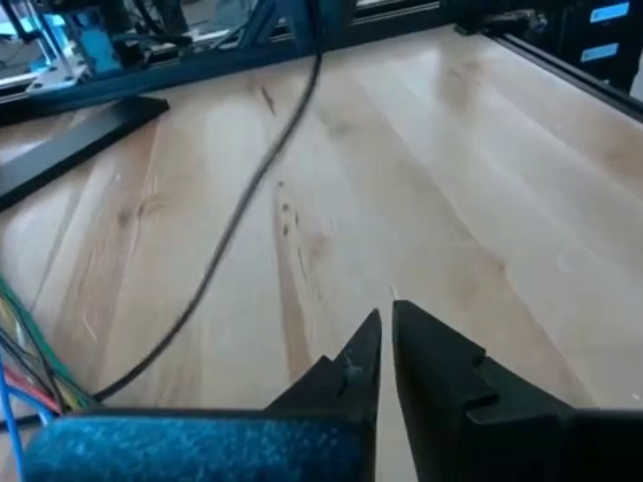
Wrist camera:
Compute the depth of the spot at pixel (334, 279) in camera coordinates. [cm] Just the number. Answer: 20.5
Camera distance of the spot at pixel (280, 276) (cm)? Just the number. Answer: 21.3
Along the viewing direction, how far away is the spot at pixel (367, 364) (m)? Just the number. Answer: 0.069
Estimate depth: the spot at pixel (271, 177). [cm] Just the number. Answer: 28.7
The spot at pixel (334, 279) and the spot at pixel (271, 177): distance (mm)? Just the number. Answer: 108
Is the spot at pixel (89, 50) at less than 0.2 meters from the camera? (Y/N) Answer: N.
